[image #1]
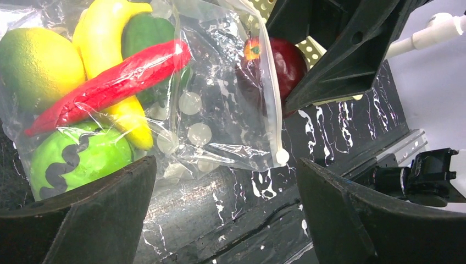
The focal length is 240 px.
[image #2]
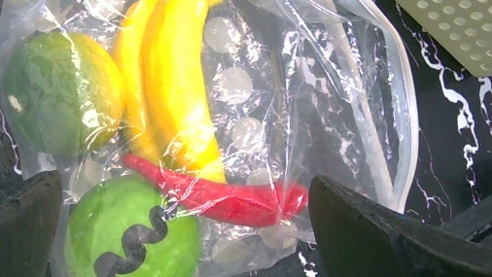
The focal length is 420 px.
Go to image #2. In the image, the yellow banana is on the left.
